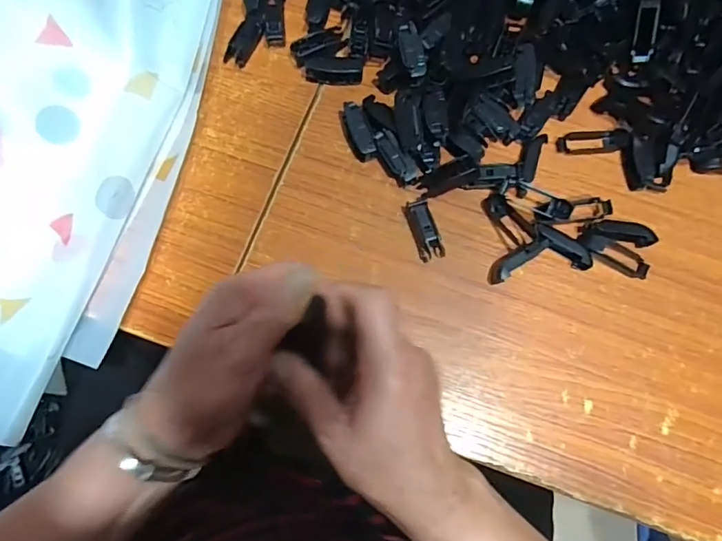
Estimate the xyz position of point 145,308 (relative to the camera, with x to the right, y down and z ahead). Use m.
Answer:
(-0.163, 0.029, 0.358)

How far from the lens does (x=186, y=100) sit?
0.39 meters

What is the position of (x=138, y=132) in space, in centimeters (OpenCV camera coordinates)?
(-17.6, -11.0, 37.6)

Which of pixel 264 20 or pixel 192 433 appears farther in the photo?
pixel 264 20

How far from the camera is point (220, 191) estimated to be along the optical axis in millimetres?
386

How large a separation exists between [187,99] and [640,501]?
0.46 metres

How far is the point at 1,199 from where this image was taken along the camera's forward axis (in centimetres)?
35.9

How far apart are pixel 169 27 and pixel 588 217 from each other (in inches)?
14.88

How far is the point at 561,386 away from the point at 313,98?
1.001 feet

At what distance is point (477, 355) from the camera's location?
358mm

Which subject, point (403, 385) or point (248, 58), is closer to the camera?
point (403, 385)

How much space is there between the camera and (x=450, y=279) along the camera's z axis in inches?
14.57

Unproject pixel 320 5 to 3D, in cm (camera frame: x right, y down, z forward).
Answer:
(-3.5, -23.3, 41.7)

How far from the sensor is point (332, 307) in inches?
10.35

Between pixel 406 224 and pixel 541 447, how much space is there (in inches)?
7.54

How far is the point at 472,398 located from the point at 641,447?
0.12 metres

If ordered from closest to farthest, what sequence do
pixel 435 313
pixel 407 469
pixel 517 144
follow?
pixel 407 469 → pixel 435 313 → pixel 517 144

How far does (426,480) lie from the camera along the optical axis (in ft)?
0.82

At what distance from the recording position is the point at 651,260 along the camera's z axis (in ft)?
1.22

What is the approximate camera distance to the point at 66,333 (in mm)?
340

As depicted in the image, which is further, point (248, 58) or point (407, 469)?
point (248, 58)

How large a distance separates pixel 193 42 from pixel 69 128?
12.4cm

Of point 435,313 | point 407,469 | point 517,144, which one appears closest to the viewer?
point 407,469
